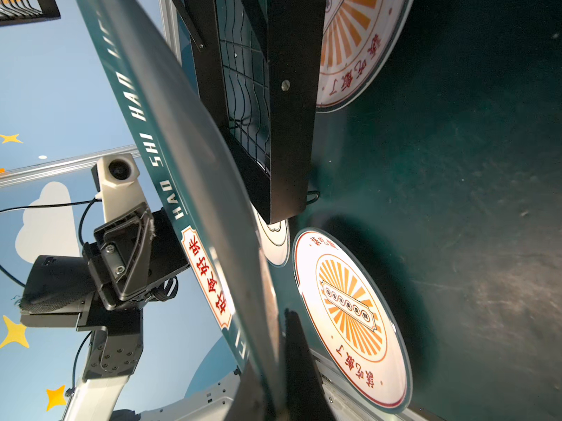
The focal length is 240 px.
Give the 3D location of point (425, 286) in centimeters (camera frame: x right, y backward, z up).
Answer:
(11.5, -20.1, -5.6)

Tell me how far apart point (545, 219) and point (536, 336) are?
67 mm

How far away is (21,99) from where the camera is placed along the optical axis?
53.7 centimetres

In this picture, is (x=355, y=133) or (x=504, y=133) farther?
(x=355, y=133)

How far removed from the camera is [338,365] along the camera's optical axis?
0.352 meters

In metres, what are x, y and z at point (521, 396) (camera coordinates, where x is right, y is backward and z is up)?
(0.149, -0.165, -0.108)

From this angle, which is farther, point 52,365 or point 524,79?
point 52,365

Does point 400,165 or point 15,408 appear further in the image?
point 15,408

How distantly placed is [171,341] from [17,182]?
0.714 metres

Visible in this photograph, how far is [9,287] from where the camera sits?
2.255ft

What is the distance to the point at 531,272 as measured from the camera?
0.137 meters

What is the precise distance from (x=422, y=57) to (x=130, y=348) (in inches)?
15.78

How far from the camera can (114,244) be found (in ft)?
0.679

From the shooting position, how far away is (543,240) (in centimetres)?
12.8

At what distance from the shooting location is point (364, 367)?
12.11 inches

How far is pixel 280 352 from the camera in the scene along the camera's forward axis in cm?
6.9

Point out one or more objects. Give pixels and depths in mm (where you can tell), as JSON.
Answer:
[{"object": "sunburst plate", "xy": [351, 313], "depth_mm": 306}, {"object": "teal lettered-rim plate", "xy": [186, 146]}]

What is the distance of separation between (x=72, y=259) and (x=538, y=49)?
1.298 feet
